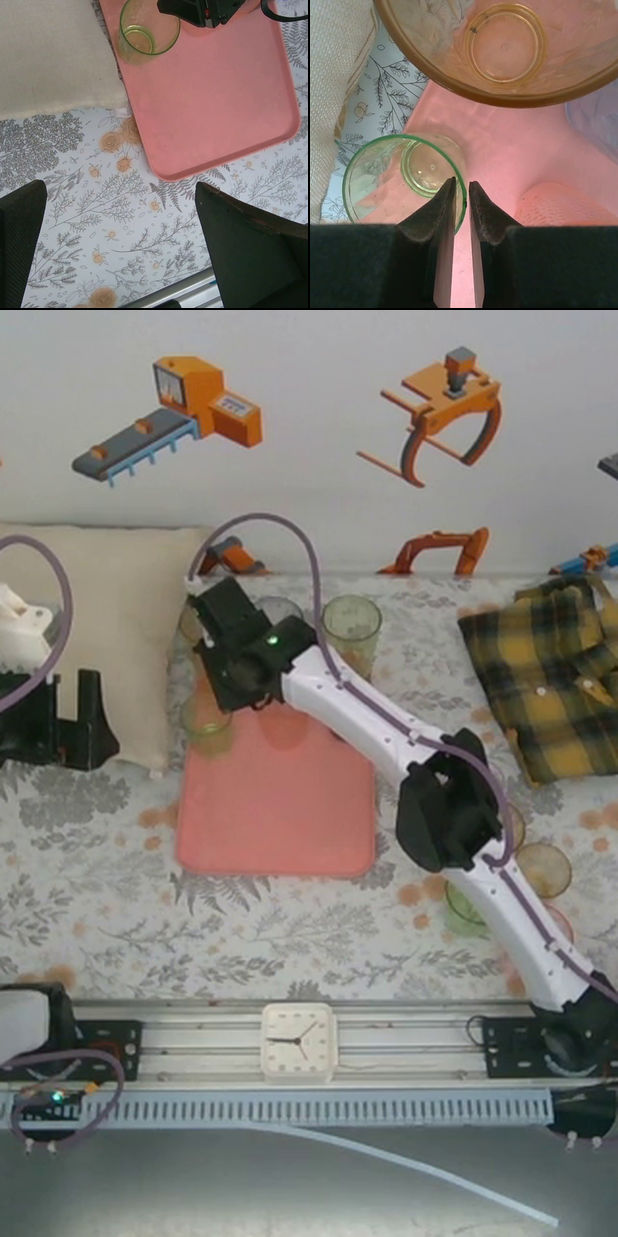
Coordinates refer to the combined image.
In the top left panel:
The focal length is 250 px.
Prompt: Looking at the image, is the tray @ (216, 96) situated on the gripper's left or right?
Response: Looks like right.

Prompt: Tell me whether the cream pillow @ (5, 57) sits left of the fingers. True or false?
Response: True.

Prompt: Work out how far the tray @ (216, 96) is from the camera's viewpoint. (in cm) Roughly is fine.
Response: Its depth is about 39 centimeters.

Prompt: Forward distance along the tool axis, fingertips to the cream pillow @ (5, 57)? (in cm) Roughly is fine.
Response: 13 centimeters from the fingertips.

